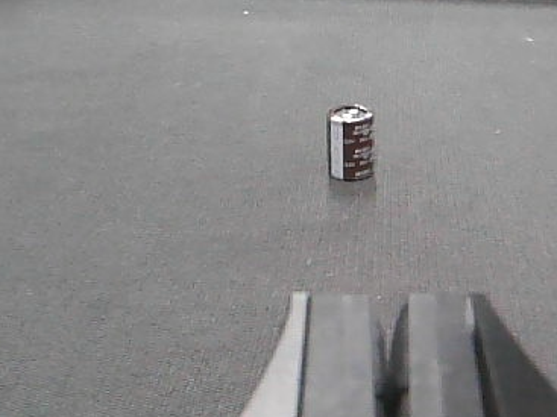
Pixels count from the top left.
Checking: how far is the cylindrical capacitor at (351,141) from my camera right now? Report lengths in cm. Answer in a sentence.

The camera is separated from the cylindrical capacitor at (351,141) by 46.6 cm.

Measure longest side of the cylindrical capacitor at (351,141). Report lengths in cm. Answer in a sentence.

The span of the cylindrical capacitor at (351,141) along its longest direction is 4.8 cm.

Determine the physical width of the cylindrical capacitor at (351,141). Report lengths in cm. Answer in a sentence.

The cylindrical capacitor at (351,141) has a width of 2.9 cm.

